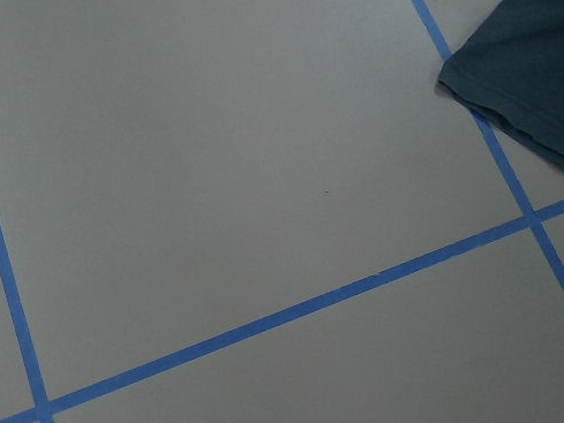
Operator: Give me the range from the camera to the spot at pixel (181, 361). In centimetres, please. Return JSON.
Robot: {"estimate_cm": 39.6}
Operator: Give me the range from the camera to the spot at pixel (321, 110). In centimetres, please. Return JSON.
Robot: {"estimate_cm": 45.3}
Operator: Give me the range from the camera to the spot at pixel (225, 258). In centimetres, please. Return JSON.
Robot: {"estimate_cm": 41.8}
